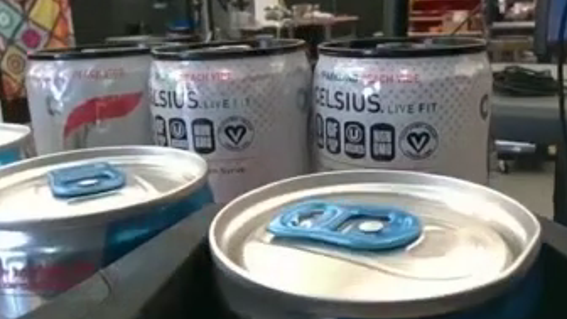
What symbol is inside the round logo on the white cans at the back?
A V shaped like a heart

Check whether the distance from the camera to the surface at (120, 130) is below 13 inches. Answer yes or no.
yes

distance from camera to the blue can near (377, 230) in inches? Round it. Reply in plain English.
Approximately 3 inches.

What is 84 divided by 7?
12

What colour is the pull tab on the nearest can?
Blue

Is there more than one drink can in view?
Yes, there are several

